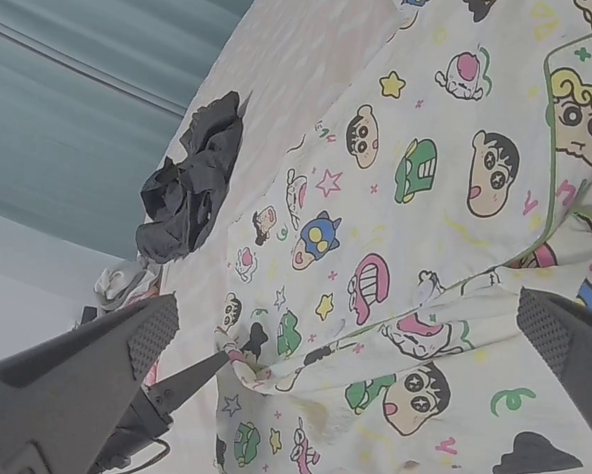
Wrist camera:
Q: Could you figure out which of the spot at (491, 434) and the spot at (183, 244) is farther away?
A: the spot at (183, 244)
Q: what is distance between the spot at (424, 330) and the spot at (222, 408)
A: 289 millimeters
Q: Looking at this photo, would you say the spot at (359, 196) is nearer to the camera than the spot at (222, 408)?
A: yes
Q: For the spot at (218, 37) and the spot at (424, 330), whose distance to the camera is larger?
A: the spot at (218, 37)
Q: Give an estimate of the distance between the spot at (183, 244) and the spot at (359, 196).
A: 538 millimeters
